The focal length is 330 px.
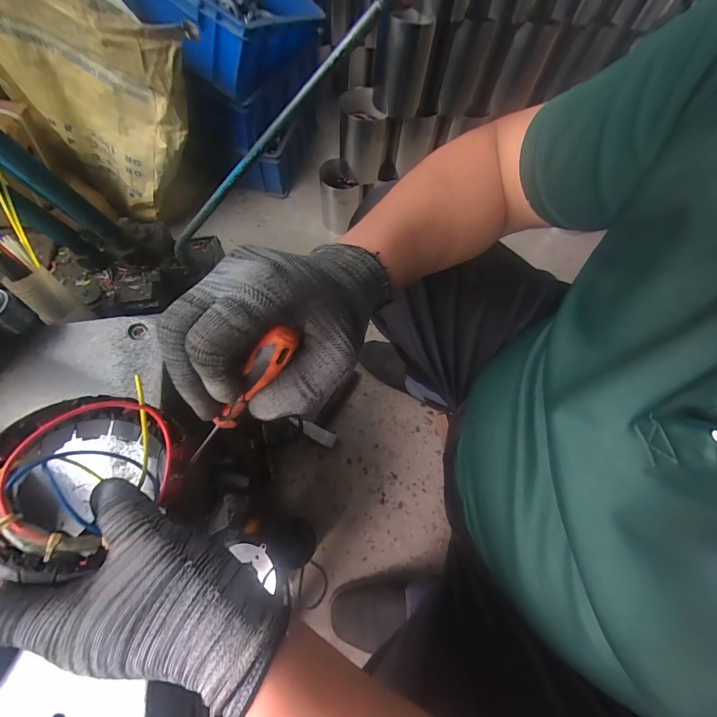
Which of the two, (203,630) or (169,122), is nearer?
(203,630)

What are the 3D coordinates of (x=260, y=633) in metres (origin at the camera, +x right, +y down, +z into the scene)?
(-0.053, 0.149, 0.181)

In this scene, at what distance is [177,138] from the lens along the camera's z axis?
2.480 feet

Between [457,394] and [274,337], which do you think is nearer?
[274,337]

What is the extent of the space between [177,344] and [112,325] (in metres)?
0.28

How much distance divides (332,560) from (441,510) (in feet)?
0.83

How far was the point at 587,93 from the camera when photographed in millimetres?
251

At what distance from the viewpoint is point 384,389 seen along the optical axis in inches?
32.91

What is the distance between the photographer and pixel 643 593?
0.19m

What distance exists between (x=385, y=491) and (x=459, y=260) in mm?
561

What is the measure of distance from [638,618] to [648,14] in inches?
39.88

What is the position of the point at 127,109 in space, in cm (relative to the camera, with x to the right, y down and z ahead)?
(-48.0, -51.6, 69.5)

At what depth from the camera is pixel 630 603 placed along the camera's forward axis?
0.642 ft

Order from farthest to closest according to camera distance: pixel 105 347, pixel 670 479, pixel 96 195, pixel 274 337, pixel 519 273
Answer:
pixel 96 195 > pixel 519 273 > pixel 105 347 > pixel 670 479 > pixel 274 337

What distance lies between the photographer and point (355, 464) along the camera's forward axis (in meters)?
0.76

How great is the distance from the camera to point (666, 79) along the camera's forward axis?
19.8 cm

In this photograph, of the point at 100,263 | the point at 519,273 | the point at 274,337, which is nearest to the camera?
the point at 274,337

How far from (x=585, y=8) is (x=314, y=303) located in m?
0.92

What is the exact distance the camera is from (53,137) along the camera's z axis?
2.499ft

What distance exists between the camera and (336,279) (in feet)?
0.65

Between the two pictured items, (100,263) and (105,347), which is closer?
(105,347)

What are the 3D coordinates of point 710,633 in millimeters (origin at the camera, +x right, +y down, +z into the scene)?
(169, 133, 161)

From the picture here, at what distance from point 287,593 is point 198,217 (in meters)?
0.69
